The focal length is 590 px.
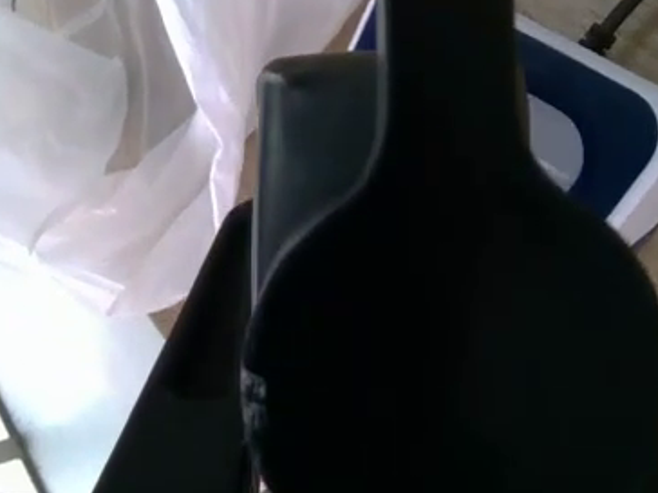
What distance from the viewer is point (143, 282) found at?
0.257 meters

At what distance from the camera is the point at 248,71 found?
207 millimetres

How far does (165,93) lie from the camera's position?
12.21 inches

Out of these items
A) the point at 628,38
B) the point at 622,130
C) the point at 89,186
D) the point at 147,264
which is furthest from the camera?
the point at 89,186

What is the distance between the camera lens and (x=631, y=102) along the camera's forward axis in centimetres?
13.3

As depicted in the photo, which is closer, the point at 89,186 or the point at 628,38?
the point at 628,38

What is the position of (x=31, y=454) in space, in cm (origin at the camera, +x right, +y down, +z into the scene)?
(-85.1, 59.4, 164.9)

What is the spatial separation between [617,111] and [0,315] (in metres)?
1.941

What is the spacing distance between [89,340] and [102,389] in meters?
0.131

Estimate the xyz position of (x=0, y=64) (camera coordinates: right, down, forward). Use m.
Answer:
(-0.178, -0.099, 0.312)

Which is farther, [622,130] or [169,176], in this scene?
[169,176]

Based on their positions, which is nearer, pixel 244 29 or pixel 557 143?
pixel 557 143

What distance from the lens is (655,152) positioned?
13.0 centimetres

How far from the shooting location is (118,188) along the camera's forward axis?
0.308 m

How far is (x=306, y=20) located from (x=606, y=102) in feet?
0.412

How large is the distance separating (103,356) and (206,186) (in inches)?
53.41

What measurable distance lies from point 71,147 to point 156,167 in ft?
0.181

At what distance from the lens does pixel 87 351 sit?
151.3cm

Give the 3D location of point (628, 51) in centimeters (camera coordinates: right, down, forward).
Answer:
(9.6, -6.3, 19.5)

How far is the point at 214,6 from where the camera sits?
0.183 metres

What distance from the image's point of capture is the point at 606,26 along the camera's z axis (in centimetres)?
19.1

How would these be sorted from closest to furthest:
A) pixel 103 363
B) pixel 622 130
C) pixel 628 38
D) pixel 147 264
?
1. pixel 622 130
2. pixel 628 38
3. pixel 147 264
4. pixel 103 363

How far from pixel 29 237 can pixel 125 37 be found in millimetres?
126
